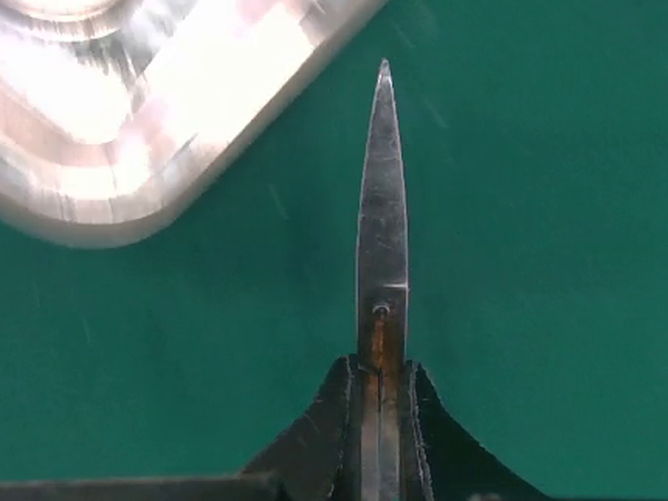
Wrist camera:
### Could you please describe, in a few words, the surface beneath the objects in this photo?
A plain, dark green surface

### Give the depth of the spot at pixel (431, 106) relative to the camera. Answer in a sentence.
The spot at pixel (431, 106) appears at a camera distance of 15.3 cm.

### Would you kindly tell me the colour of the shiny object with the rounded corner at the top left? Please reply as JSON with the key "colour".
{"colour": "silver"}

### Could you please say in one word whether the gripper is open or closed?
Closed

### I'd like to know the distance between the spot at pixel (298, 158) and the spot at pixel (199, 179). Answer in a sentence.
The spot at pixel (298, 158) and the spot at pixel (199, 179) are 2.6 cm apart.

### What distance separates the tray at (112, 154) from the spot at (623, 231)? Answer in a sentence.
From the tray at (112, 154) to the spot at (623, 231) it is 13.8 cm.

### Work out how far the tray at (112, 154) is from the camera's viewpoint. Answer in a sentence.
The range from the camera to the tray at (112, 154) is 15.7 cm.

